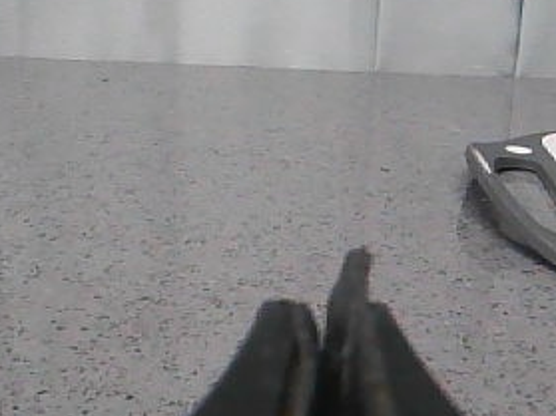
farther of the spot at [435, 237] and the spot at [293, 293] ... the spot at [435, 237]
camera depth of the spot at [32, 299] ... 390 mm
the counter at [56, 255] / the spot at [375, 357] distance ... 340 mm
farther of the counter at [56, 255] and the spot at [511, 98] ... the spot at [511, 98]
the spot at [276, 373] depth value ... 103 mm
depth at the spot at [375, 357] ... 106 mm
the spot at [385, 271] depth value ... 420 mm
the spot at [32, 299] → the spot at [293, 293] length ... 102 mm
